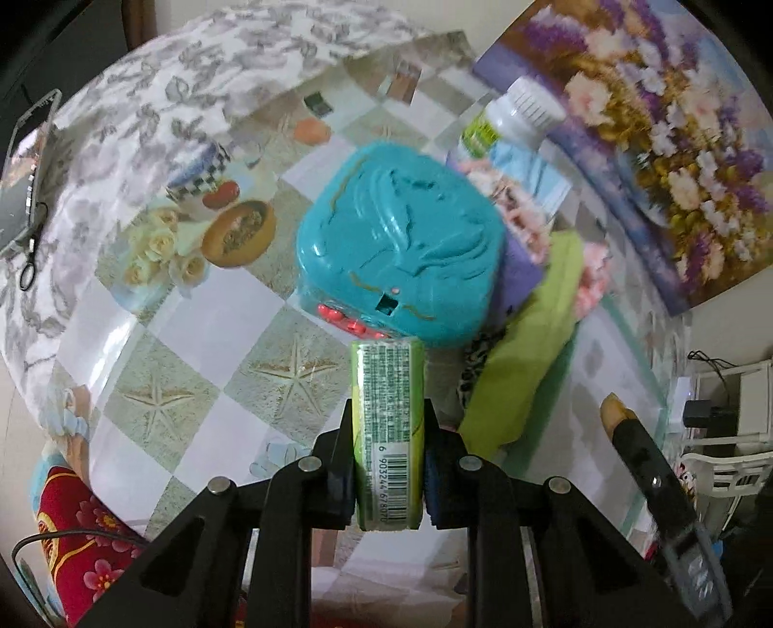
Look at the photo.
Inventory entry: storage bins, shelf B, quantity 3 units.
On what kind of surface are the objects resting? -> A table with a patterned covering.
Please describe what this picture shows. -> A black gripper holds a small green package with a barcode above a table with a patterned covering, on which there are a turquoise container, a white bottle, pieces of fabric and a floral picture.
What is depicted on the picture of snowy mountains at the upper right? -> The picture at the upper right shows flowers rather than snowy mountains.
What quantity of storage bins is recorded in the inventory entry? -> The recorded quantity of storage bins is 3 units.
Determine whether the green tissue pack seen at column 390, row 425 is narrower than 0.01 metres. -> No.
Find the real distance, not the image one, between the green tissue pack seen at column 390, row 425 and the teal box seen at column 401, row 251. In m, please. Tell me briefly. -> Just about 0.059 metres.
